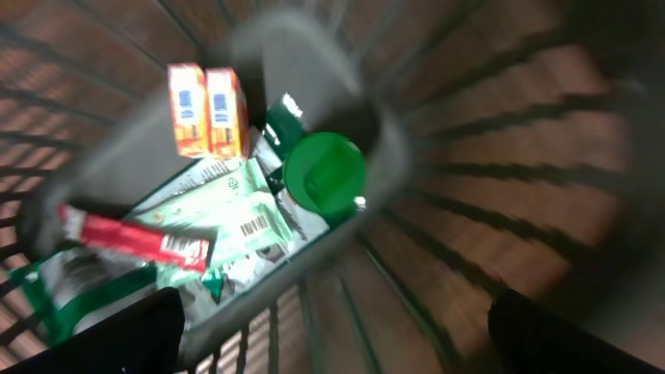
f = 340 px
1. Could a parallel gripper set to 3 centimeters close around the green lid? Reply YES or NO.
NO
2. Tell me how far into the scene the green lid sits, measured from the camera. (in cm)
28.8
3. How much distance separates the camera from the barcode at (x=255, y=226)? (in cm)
33.4
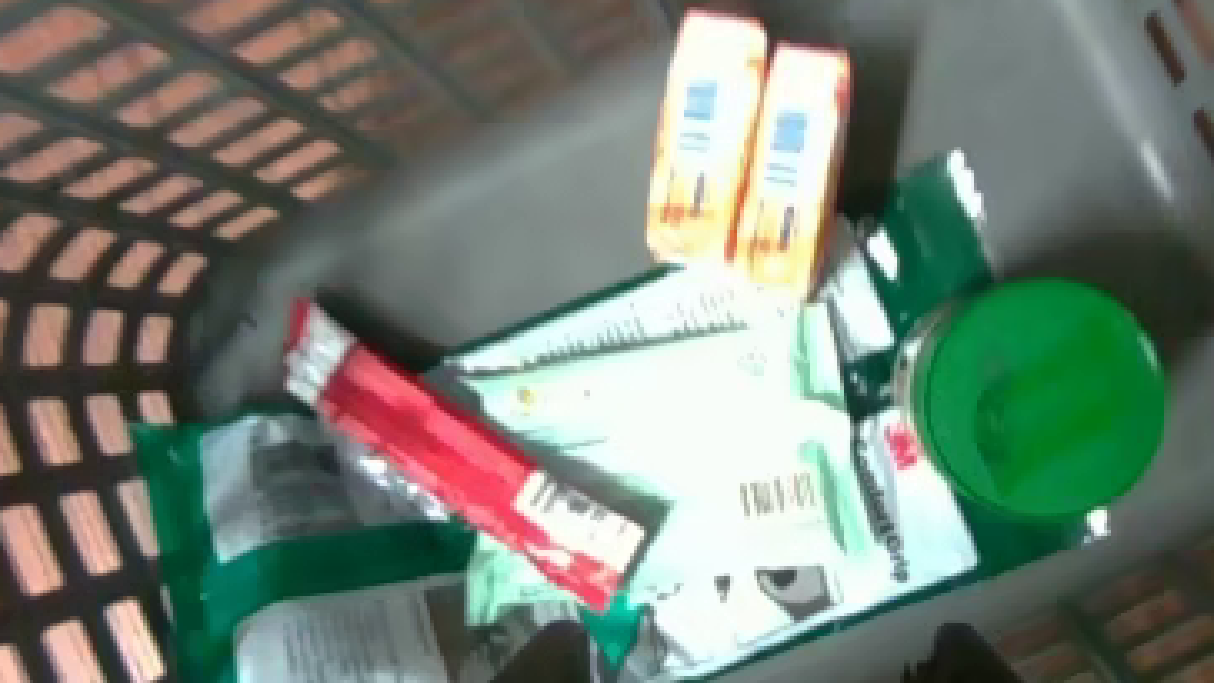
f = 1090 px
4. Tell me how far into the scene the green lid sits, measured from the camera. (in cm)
29.0
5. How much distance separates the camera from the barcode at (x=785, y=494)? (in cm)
34.6
